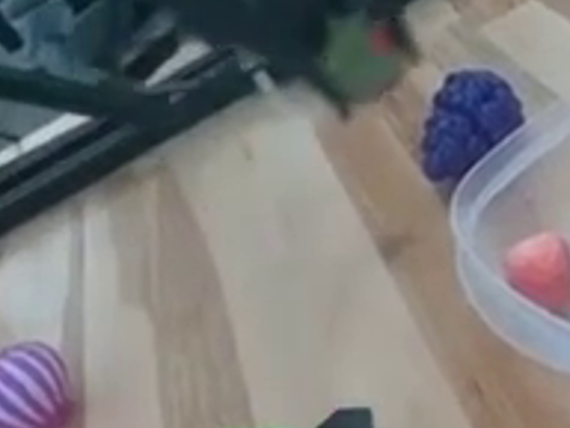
The distance of the surface at (x=559, y=87) from the surface at (x=485, y=426) is about 9.7 inches.
In terms of distance to the camera, between the surface at (x=559, y=87) and the surface at (x=78, y=230) the larger belongs to the surface at (x=78, y=230).
Measured from the camera, the farther of the surface at (x=366, y=227) and the surface at (x=559, y=224) is the surface at (x=366, y=227).
Of the surface at (x=25, y=426) and the surface at (x=485, y=426), the shallower in depth is the surface at (x=485, y=426).
Measured in 3D, the distance from the surface at (x=25, y=426) to the surface at (x=366, y=227) is 8.1 inches.
Seen from the camera, the surface at (x=473, y=245) lies at a depth of 15.8 inches.
